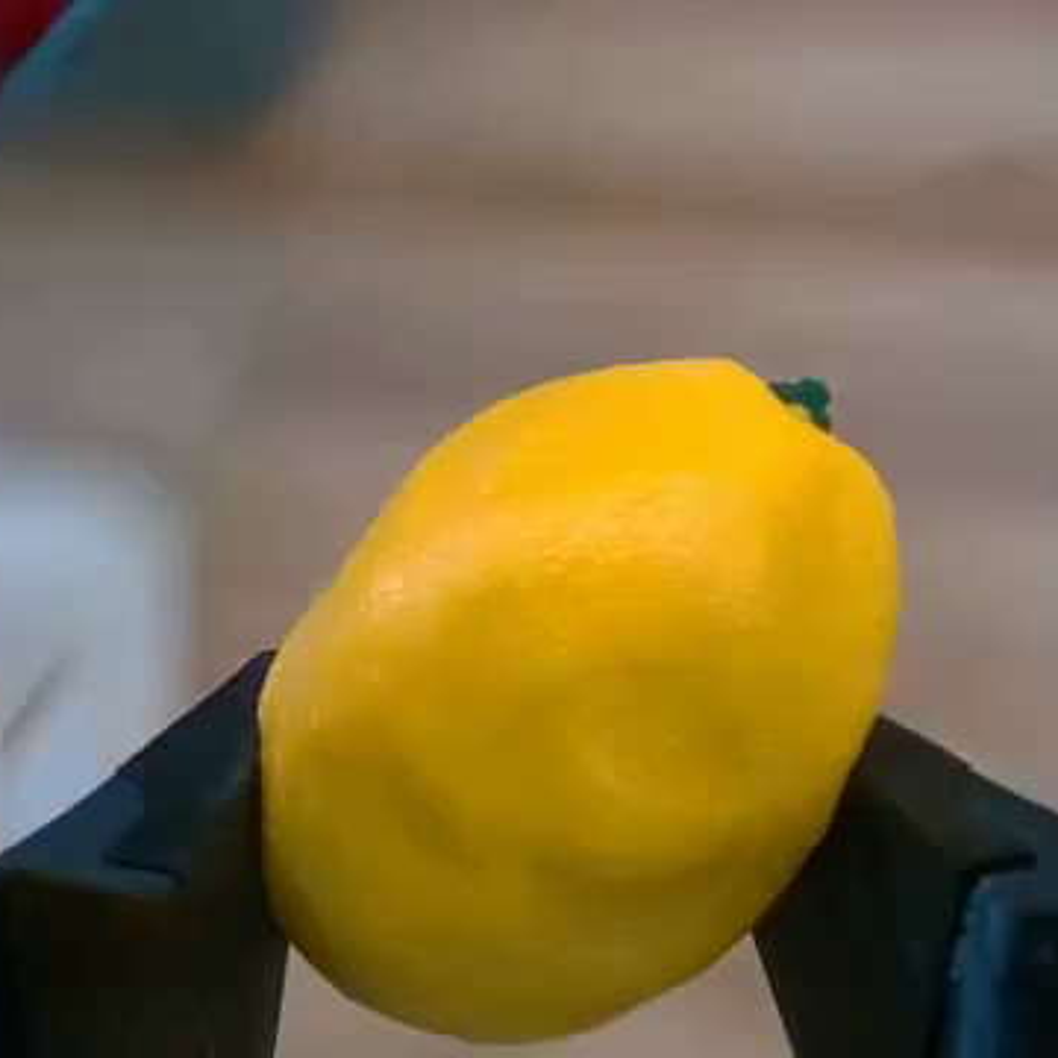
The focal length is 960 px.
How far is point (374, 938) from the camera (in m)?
0.072
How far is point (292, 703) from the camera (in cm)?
7.6
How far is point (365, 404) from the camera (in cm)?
21.4
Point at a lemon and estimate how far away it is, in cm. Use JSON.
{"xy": [574, 689], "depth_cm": 6.8}
